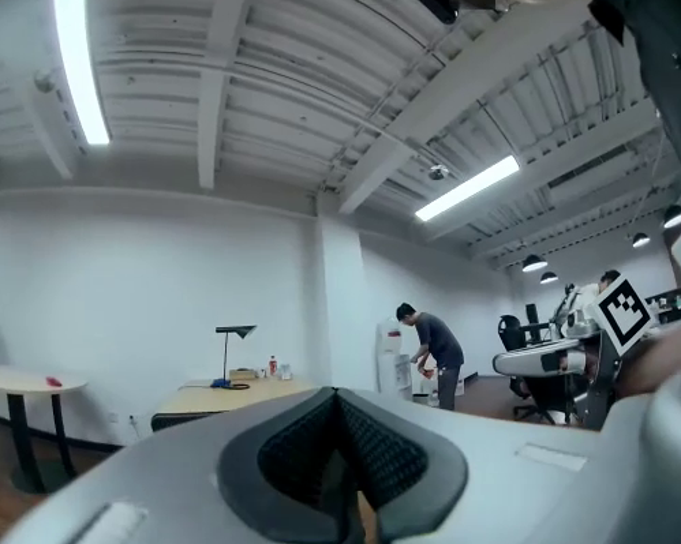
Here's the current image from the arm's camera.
How far from the camera would you say point (378, 142) is? A rough figure will do. Write numbers in words.
one hundred ninety-four centimetres
How far back from the lens is the table located at (232, 400)? A rough figure will do. Write numbers in words.
ninety-eight centimetres
How far into the scene is point (371, 186), counting from the camera? A rough figure will do. Write numbers in words.
two hundred twenty centimetres
